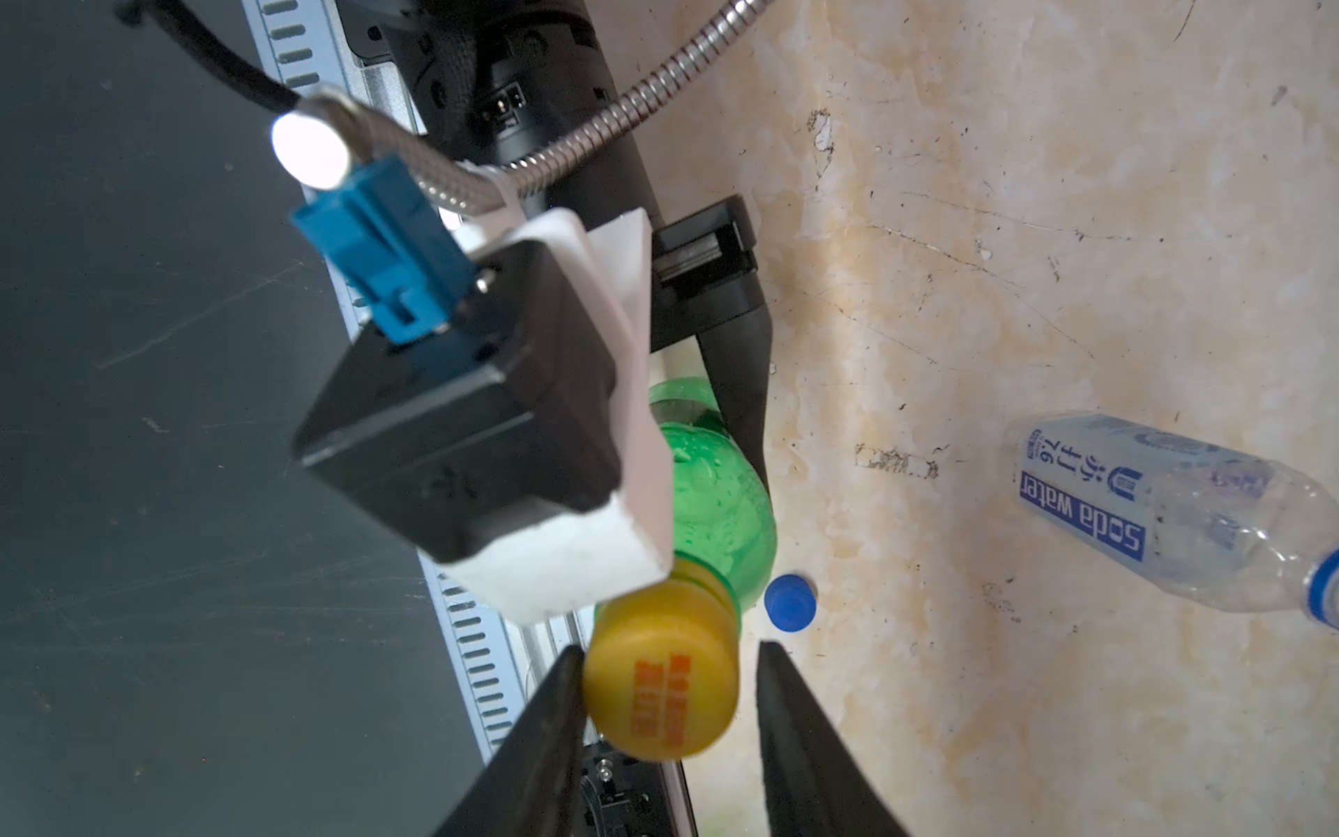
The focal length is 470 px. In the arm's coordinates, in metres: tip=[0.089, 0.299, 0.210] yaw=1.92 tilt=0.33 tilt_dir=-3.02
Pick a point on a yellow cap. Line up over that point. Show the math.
Yellow cap: pixel (660, 689)
Going straight down, the gripper lands at: (677, 679)
Error right in the image: about -0.005 m
Error up in the image: about 0.005 m, ignoring height (the point only appears below the landing spot because of the viewpoint)
Image right, in the arm's axes = (cos(yaw), sin(yaw)) = (cos(1.92), sin(1.92)) = (-0.342, 0.940)
Image up, in the arm's axes = (-sin(yaw), cos(yaw)) = (-0.940, -0.342)
Move = error right * image right + error up * image up = -0.005 * (-0.342, 0.940) + 0.005 * (-0.940, -0.342) = (-0.003, -0.006) m
Target = tip + move = (0.089, 0.299) + (-0.003, -0.006) = (0.086, 0.293) m
Distance to move = sqrt((-0.003)^2 + (-0.006)^2) = 0.007 m
Lined up before the move (within 0.02 m)? 0.007 < 0.02, so yes
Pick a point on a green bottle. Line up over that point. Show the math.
Green bottle: pixel (717, 508)
Going straight down, the gripper lands at: (677, 679)
Error right in the image: about 0.012 m
Error up in the image: about 0.023 m
Image right, in the arm's axes = (cos(yaw), sin(yaw)) = (cos(1.92), sin(1.92)) = (-0.342, 0.940)
Image up, in the arm's axes = (-sin(yaw), cos(yaw)) = (-0.940, -0.342)
Move = error right * image right + error up * image up = 0.012 * (-0.342, 0.940) + 0.023 * (-0.940, -0.342) = (-0.026, 0.003) m
Target = tip + move = (0.089, 0.299) + (-0.026, 0.003) = (0.063, 0.302) m
Distance to move = sqrt((-0.026)^2 + 0.003^2) = 0.026 m
Lined up before the move (within 0.02 m)? 0.026 >= 0.02, so no
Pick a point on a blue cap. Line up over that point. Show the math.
Blue cap: pixel (790, 602)
Going straight down, the gripper lands at: (677, 679)
Error right in the image: about 0.089 m
Error up in the image: about -0.094 m, ignoring height (the point only appears above the landing spot because of the viewpoint)
Image right, in the arm's axes = (cos(yaw), sin(yaw)) = (cos(1.92), sin(1.92)) = (-0.342, 0.940)
Image up, in the arm's axes = (-sin(yaw), cos(yaw)) = (-0.940, -0.342)
Move = error right * image right + error up * image up = 0.089 * (-0.342, 0.940) + (-0.094) * (-0.940, -0.342) = (0.058, 0.116) m
Target = tip + move = (0.089, 0.299) + (0.058, 0.116) = (0.147, 0.415) m
Distance to move = sqrt(0.058^2 + 0.116^2) = 0.130 m
Lined up before the move (within 0.02 m)? 0.130 >= 0.02, so no
